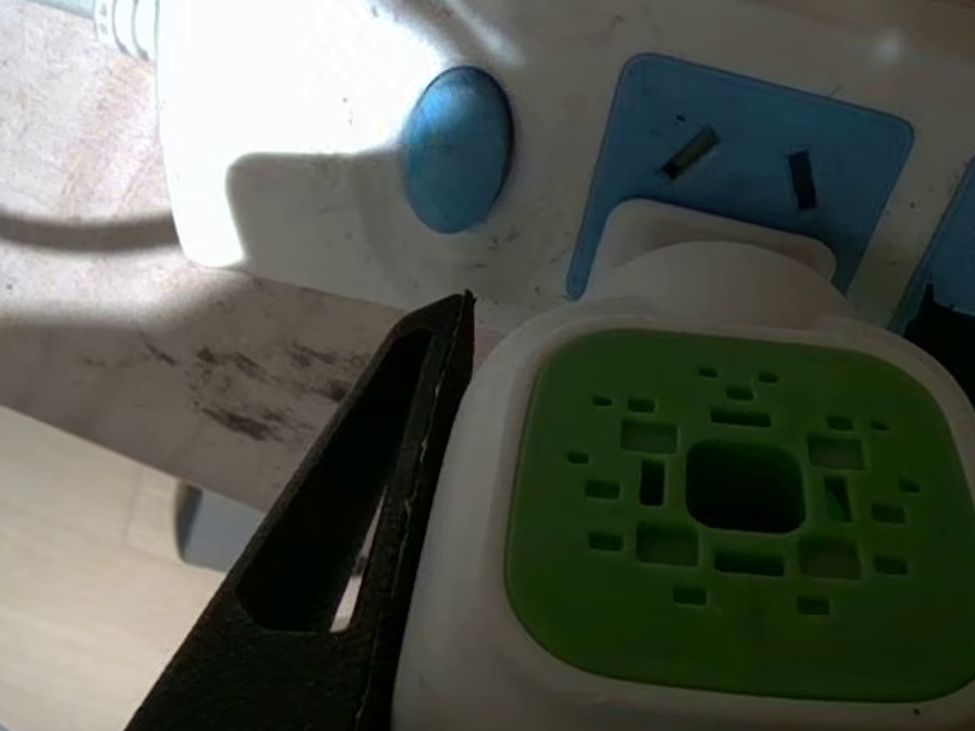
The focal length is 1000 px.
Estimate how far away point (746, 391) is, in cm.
9.5
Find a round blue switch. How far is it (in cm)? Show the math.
Location: (458, 120)
Edge pixels: (458, 67), (458, 231)
Apparent size = 231 - 67 = 164 px
True size ≈ 2.0 cm
Distance from the camera = focal length · true size / apparent size = 1000 · 2.0 / 164 = 12.2 cm
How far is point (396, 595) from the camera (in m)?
0.09
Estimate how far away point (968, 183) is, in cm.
11.9
